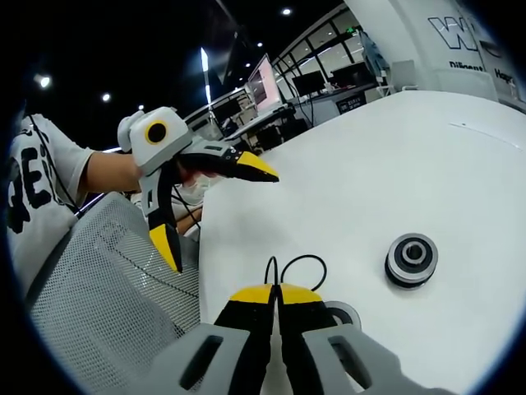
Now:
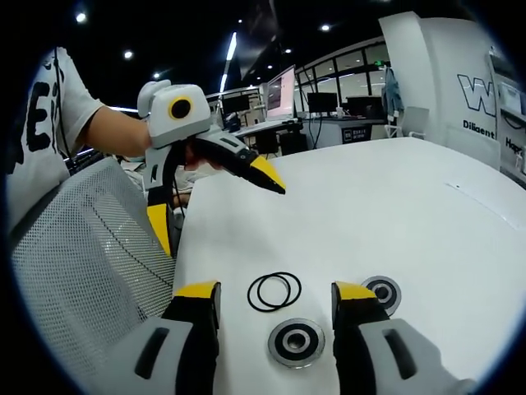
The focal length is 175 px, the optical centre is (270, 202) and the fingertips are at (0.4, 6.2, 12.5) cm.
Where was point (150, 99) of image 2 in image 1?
[128, 133]
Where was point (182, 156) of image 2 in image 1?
[177, 175]
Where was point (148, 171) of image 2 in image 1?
[144, 198]
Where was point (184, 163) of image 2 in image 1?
[181, 181]
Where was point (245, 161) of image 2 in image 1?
[231, 161]
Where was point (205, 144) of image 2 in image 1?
[191, 157]
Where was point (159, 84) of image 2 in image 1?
[133, 117]
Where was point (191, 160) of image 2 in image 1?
[187, 176]
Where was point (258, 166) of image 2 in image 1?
[245, 162]
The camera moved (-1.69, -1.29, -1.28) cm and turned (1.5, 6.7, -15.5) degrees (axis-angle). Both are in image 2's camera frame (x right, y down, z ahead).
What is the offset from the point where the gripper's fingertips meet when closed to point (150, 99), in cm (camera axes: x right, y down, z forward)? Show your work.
Same point in image 1: (128, 133)
Lens distortion: too large to triangulate
Depth ≈ 14.0 cm
Right of the camera ≈ -13.9 cm
Down from the camera ≈ -11.9 cm
Offset = (right, down, depth) - fingertips = (-13.9, -11.9, 14.0) - (0.4, 6.2, 12.5) = (-14.3, -18.1, 1.5) cm
Would closing now pinch that exact spot? no
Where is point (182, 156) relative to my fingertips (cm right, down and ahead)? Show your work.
Same point in image 1: (177, 175)
Lens distortion: noticeable, but triangulation still works here
With the camera's turn undone = (177, 175) rotated by (-1.5, -6.7, 15.5) degrees = (161, 150)
Shift in x = 161 - 182 = -21 px
Pixels from centre = 161 - 270 = -109 px
Depth = (focal length × move right - pixels from centre × move ahead) / shift = (175 × (-1.69) - (-109) × (-1.28)) / (-21) = (-295.75 - 139.52) / (-21) = -435.27 / (-21) = 20.7 cm
Right of the camera ≈ -11.7 cm
Down from the camera ≈ -6.2 cm
Offset = (right, down, depth) - fingertips = (-11.7, -6.2, 20.7) - (0.4, 6.2, 12.5) = (-12.1, -12.4, 8.2) cm
Would closing now pinch that exact spot? no
